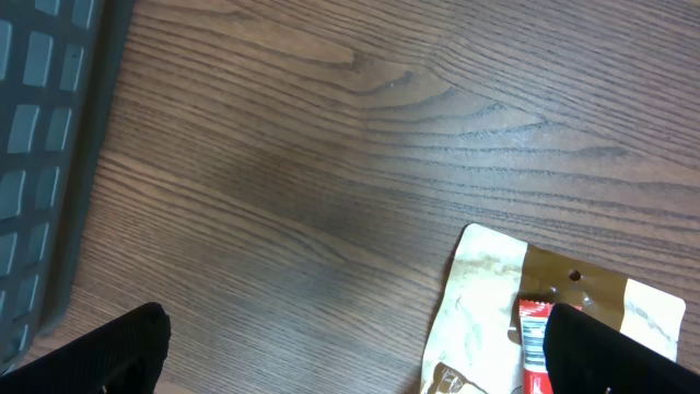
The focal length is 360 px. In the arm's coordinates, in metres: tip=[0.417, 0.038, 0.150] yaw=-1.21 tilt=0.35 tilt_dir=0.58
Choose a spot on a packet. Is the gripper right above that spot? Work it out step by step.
Packet: pixel (504, 271)
Going straight down, the gripper lands at: (368, 221)
Error right in the picture ≈ 0.093 m
Error up in the picture ≈ -0.032 m
Picture right, in the arm's axes = (cos(yaw), sin(yaw)) = (cos(-1.21), sin(-1.21)) = (0.353, -0.936)
Picture up, in the arm's axes = (-sin(yaw), cos(yaw)) = (0.936, 0.353)
Move = error right × picture right + error up × picture up = 0.093 × (0.353, -0.936) + (-0.032) × (0.936, 0.353) = (0.003, -0.098) m
Target = tip + move = (0.417, 0.038) + (0.003, -0.098) = (0.420, -0.060) m
Length of the move = √(0.003² + (-0.098)²) = 0.098 m
Lined up (within 0.02 m)? 0.098 ≥ 0.02, so no
